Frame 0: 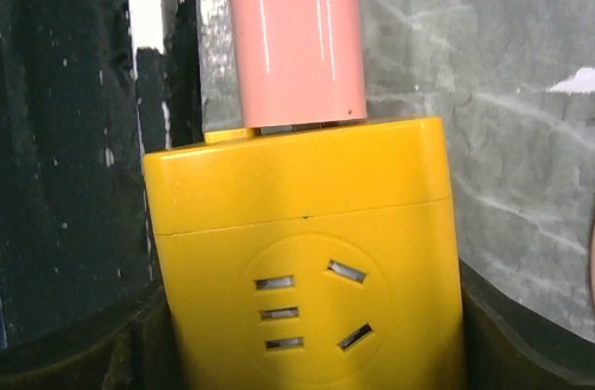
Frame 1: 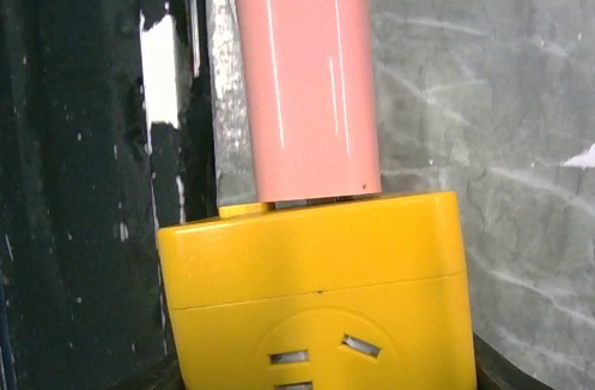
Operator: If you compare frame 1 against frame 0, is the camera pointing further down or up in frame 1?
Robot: up
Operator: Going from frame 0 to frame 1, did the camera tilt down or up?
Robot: up
